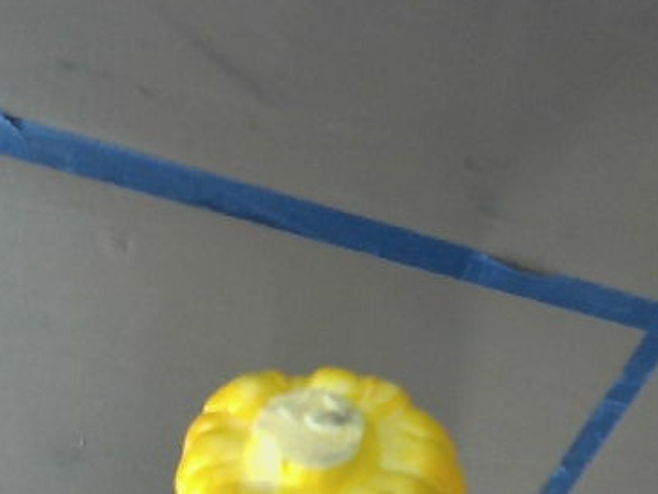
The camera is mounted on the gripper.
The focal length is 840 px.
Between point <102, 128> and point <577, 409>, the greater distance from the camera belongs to point <577, 409>.
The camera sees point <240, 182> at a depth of 20.8 cm.
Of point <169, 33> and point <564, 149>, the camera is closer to point <169, 33>.
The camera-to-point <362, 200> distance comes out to 21.6 cm.
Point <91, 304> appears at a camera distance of 21.7 cm.
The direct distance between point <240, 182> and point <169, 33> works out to 4.0 cm.
